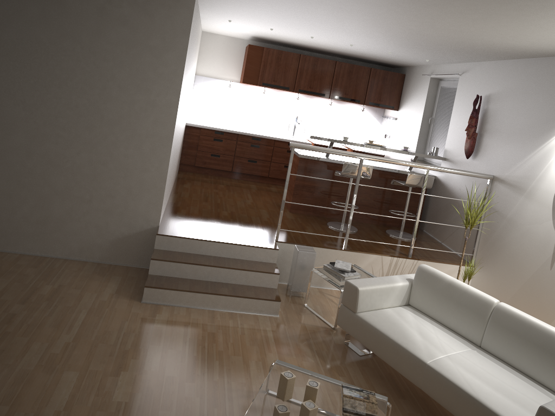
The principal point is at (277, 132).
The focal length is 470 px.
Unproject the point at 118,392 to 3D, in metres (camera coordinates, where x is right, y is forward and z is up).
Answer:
(-0.97, 2.91, -1.60)

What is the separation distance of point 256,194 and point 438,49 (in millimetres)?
3254

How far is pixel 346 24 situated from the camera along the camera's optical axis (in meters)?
4.90

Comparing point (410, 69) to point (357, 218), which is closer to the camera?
point (357, 218)

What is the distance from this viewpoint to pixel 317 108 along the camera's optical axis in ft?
28.1

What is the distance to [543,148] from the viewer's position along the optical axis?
4.57 meters

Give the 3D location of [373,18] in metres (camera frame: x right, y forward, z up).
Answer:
(0.88, 4.35, 1.04)

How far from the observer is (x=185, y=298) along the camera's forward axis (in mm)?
4136

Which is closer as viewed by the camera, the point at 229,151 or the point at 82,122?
the point at 82,122

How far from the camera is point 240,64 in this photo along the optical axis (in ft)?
27.3

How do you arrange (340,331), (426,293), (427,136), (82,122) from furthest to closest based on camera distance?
(427,136)
(82,122)
(340,331)
(426,293)

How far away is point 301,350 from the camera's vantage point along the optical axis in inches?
149

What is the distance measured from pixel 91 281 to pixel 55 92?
179 cm

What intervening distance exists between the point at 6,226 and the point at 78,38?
1944 millimetres

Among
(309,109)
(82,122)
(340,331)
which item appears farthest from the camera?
(309,109)

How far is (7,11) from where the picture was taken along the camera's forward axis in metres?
4.38

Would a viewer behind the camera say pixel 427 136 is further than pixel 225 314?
Yes

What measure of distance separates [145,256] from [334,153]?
2203 millimetres

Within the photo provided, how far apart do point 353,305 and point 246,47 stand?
5379 millimetres

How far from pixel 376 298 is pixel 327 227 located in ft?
6.72

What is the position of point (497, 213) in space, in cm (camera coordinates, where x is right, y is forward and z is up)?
(236, 510, -87)

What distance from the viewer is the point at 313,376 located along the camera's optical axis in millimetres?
3013

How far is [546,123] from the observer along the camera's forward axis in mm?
4586
